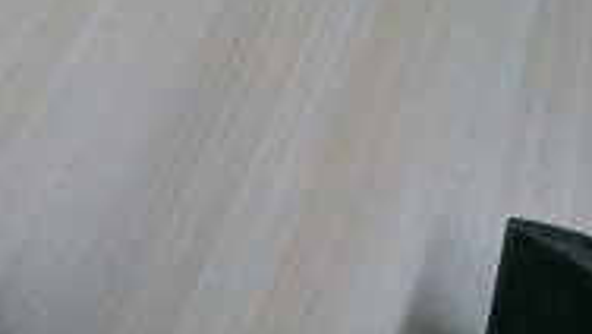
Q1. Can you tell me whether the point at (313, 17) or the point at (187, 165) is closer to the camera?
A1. point at (187, 165)

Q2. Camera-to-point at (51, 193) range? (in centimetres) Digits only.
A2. 10.9

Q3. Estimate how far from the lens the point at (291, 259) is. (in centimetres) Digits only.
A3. 11.1

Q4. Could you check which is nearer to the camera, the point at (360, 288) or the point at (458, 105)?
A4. point at (360, 288)

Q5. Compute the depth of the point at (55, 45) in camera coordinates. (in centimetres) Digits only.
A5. 12.6

